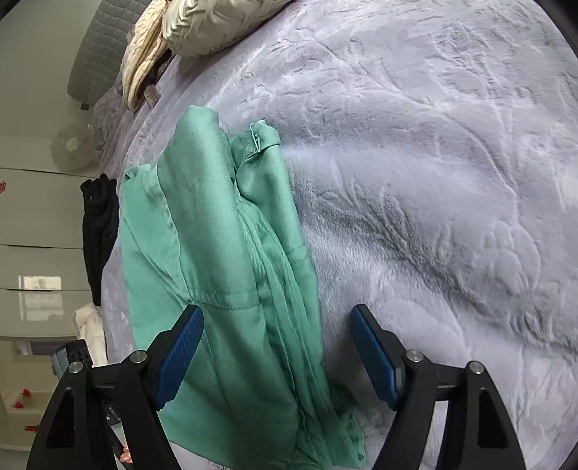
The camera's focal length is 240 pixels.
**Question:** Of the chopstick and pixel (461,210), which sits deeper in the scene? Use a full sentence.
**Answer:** The camera can't see the chopstick from here.

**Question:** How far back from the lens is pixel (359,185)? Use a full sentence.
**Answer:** Pixel (359,185) has a depth from the camera of 5.1 inches.

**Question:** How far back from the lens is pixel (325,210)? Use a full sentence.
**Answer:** Along the camera's viewing axis, pixel (325,210) is 5.7 inches out.

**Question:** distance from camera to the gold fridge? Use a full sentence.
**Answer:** The camera can't see the gold fridge from here.

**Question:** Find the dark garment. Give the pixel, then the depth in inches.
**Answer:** (98,230), 20.8 inches

